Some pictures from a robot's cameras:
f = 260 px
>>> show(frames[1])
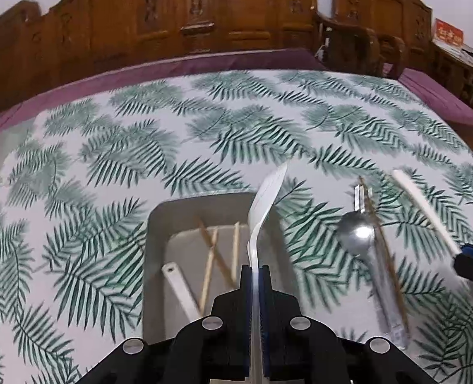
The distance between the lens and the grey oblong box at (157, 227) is 0.241 m.
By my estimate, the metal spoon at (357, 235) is 0.248 m from the camera.
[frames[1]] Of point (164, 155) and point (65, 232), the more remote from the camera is point (164, 155).
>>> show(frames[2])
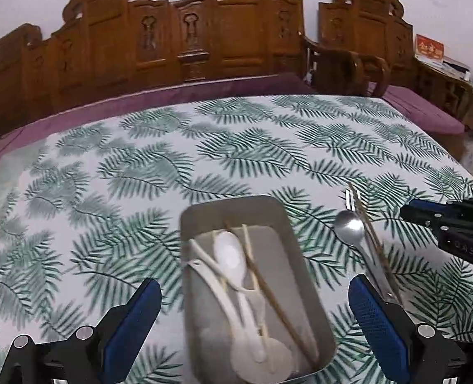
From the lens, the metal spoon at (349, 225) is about 0.307 m away.
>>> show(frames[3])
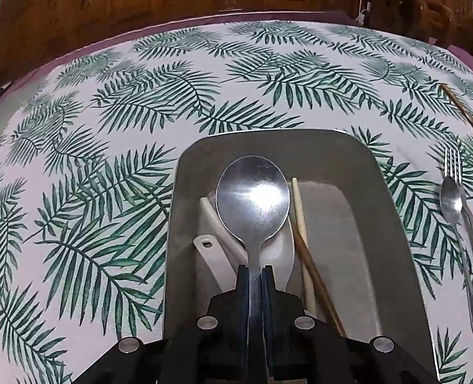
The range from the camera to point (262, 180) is 0.144 m.
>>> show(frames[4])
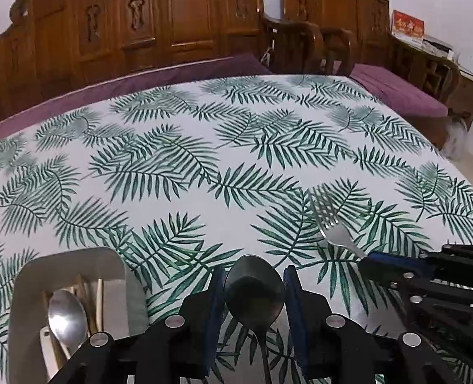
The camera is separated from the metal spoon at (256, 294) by 0.108 m.
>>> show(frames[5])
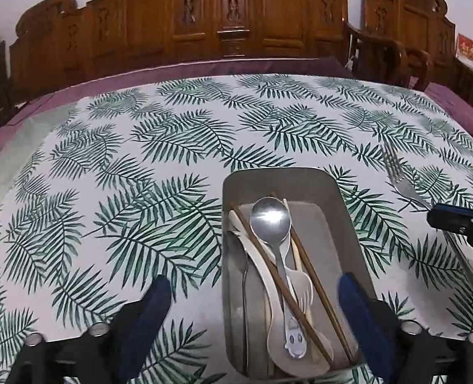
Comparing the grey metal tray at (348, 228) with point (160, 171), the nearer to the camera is the grey metal tray at (348, 228).
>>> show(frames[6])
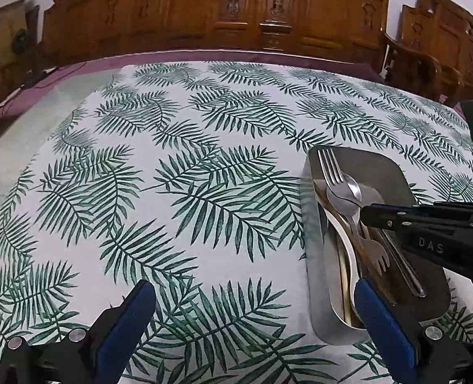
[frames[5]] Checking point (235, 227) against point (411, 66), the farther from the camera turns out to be point (411, 66).
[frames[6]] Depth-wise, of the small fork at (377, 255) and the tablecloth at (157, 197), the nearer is the small fork.
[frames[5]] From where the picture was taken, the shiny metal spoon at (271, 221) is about 0.256 m away.
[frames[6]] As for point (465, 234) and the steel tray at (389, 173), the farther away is the steel tray at (389, 173).
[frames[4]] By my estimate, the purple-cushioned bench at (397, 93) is 0.824 m from the camera.
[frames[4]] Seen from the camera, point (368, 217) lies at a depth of 0.270 m.
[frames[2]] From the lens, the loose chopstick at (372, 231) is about 0.307 m away.
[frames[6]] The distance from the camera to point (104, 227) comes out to 0.260 m.
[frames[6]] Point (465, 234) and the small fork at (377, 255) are 0.118 m apart.
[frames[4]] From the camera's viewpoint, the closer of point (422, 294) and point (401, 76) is point (422, 294).
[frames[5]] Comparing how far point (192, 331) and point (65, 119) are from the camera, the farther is point (65, 119).
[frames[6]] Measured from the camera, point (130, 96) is 0.499 m away.
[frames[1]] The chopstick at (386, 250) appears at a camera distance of 0.249 m.
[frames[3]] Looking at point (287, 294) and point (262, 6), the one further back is point (262, 6).
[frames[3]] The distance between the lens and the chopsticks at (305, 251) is 0.153 m.
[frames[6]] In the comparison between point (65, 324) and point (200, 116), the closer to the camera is point (65, 324).
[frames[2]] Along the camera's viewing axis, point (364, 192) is 0.385 m out.
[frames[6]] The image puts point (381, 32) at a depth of 1.009 m.
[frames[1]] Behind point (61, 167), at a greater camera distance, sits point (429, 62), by 0.708 m.
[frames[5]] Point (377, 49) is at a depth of 0.794 m.
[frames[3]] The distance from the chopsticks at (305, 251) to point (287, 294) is 0.065 m.
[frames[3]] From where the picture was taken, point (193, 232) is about 0.168 m away.
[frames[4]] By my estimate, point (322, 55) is 0.646 m from the camera.
